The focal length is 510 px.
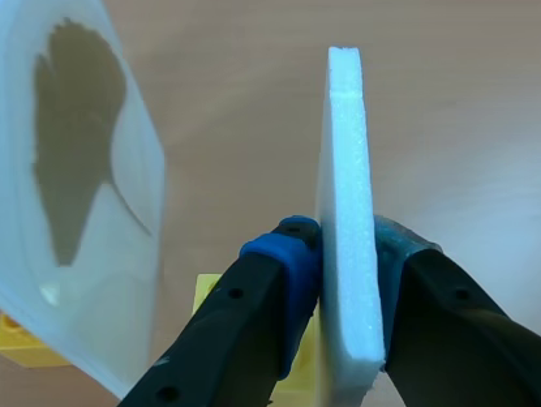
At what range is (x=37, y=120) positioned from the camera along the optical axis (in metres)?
0.098

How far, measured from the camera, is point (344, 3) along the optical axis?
0.235 m

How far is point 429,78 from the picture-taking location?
0.683 ft

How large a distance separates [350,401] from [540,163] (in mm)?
127

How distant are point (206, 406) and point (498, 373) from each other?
0.048m

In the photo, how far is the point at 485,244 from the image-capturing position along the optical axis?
0.168m

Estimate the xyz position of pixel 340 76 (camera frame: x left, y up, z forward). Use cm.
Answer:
(-1.8, 3.2, 12.8)

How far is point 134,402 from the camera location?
77 millimetres

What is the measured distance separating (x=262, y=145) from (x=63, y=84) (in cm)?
9.3

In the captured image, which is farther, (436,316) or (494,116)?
(494,116)

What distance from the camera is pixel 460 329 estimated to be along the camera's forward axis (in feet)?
0.308

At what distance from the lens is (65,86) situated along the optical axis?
0.111m

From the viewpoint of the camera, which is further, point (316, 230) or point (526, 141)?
point (526, 141)

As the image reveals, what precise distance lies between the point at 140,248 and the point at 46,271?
0.055 metres

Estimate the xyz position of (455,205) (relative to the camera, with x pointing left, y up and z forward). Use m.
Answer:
(-0.065, -0.001, 0.176)

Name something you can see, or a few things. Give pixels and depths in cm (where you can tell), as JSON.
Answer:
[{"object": "white foam card", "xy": [344, 125], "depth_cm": 11.9}, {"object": "yellow block", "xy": [22, 337]}]

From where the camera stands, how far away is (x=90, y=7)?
0.127 meters

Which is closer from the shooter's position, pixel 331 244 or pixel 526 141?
pixel 331 244
